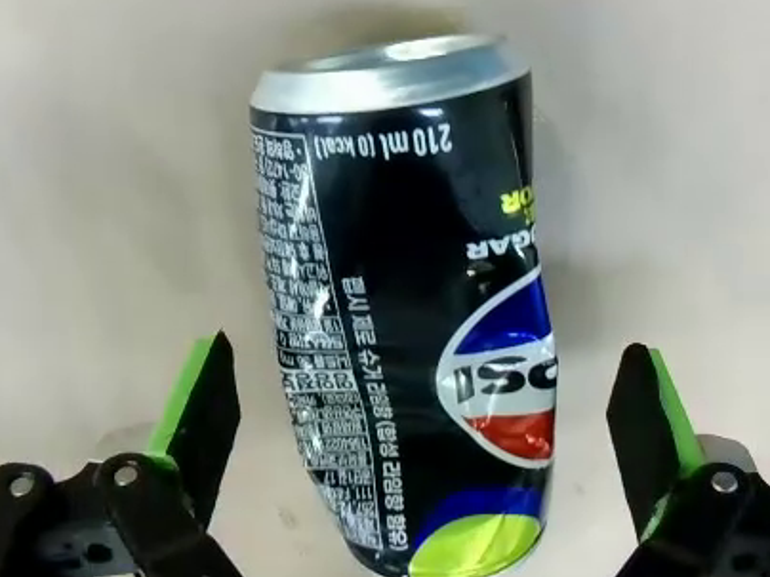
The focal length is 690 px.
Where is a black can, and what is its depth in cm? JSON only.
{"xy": [391, 149], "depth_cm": 11.0}
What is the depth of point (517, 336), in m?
0.124
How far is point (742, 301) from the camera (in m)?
0.172
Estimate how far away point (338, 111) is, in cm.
11.0
